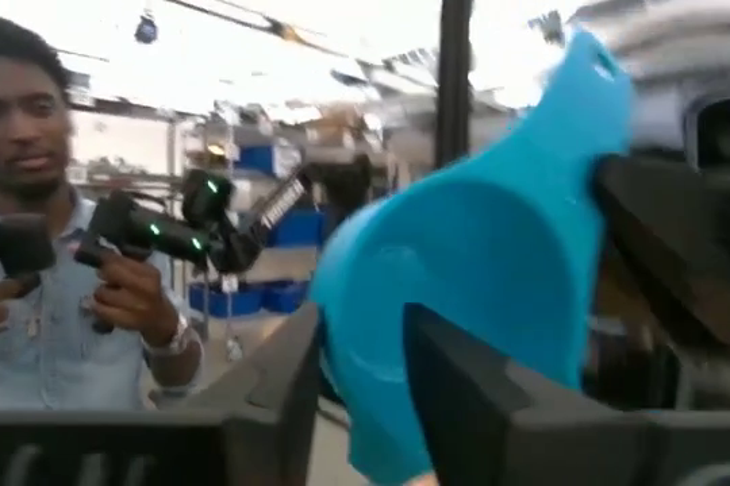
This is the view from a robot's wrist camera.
Where's the light blue cup relative to the claw, left or right?
Options: right | left
=> right
Vertically, in the tool's frame, how far is it from the tool tip's line to the light blue cup?
=> 0.010 m up.
How far does the hand need to go straight ahead to be even with the light blue cup?
Options: 0.027 m | 0.013 m
=> 0.027 m
